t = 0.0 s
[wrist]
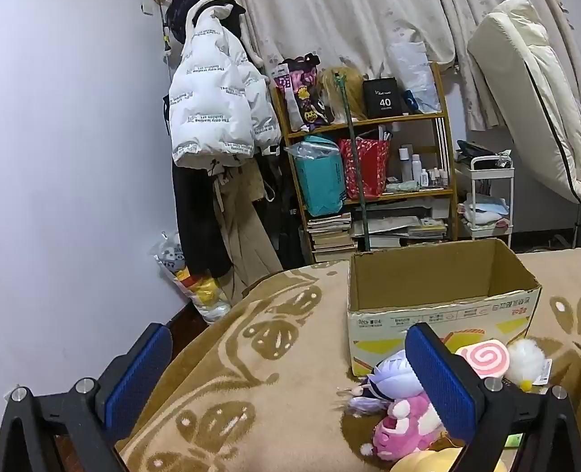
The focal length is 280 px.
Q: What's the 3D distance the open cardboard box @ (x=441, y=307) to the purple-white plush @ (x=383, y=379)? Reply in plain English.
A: It's about 9.6 centimeters.
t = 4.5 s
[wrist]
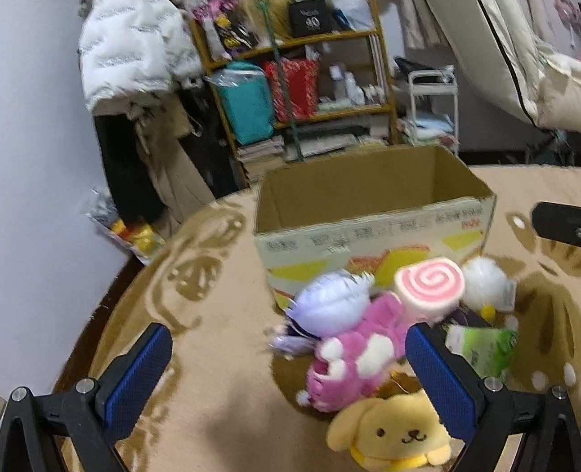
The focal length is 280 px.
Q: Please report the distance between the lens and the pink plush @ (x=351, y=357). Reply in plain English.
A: Approximately 20.7 centimeters.
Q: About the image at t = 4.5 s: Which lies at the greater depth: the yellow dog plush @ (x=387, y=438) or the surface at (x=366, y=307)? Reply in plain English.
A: It would be the surface at (x=366, y=307).
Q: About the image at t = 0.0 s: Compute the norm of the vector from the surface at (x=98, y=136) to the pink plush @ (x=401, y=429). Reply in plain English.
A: About 124.9 centimeters, straight-line.
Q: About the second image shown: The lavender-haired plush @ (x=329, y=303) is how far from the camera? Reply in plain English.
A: I'd estimate 20.4 centimeters.
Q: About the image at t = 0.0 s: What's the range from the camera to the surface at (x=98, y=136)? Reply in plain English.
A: It's roughly 87.0 centimeters from the lens.
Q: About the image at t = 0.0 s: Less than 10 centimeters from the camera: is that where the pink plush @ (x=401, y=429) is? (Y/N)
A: N
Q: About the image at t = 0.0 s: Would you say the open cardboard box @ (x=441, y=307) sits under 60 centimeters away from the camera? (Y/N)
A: Y
